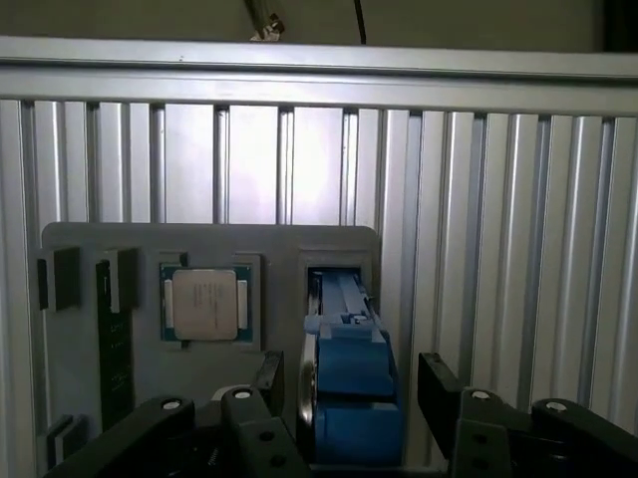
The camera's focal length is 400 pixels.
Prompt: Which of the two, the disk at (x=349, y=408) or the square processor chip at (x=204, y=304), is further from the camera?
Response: square processor chip

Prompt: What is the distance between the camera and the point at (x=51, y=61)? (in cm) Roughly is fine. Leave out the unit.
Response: 23

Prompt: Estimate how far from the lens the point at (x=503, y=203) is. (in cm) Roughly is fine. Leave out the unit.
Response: 24

